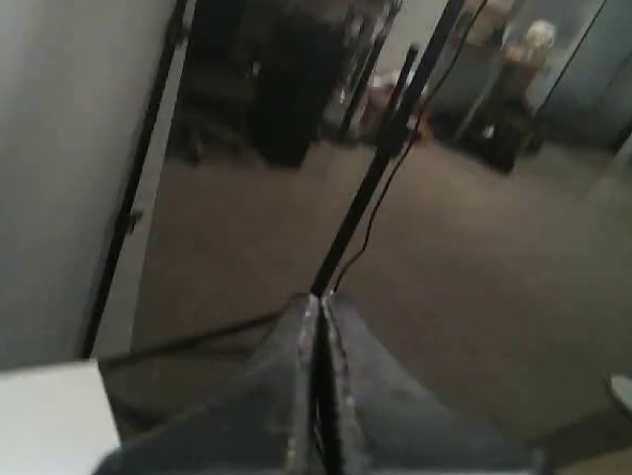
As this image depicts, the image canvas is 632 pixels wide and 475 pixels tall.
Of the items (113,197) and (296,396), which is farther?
(113,197)

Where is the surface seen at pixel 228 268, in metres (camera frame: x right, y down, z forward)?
(-0.353, 0.125, 2.141)

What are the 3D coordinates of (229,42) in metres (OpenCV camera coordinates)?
(-0.529, -1.197, 3.194)

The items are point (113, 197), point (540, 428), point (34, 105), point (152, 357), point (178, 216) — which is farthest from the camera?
point (178, 216)

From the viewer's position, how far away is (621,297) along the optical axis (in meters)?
3.157

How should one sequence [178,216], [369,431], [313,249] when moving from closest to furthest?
[369,431] → [178,216] → [313,249]

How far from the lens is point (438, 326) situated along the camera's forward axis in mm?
2346

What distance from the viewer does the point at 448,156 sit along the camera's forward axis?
152.18 inches

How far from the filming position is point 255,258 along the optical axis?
2.271 meters

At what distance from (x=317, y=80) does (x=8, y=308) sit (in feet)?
8.424

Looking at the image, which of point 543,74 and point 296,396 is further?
point 543,74

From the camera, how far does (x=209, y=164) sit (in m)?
2.897

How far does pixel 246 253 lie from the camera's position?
2285 mm

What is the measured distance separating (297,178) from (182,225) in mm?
1048

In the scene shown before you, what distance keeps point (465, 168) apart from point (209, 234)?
2.209 meters

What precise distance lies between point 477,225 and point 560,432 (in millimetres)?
1546

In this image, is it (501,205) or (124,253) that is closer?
(124,253)

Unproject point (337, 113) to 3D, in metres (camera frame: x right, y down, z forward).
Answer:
(0.175, -0.988, 4.148)

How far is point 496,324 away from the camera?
2.527 meters

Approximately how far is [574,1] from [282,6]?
1.948 metres

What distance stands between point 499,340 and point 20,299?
2.025 m

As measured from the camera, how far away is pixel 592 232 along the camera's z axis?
3662mm

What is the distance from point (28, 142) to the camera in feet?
2.674
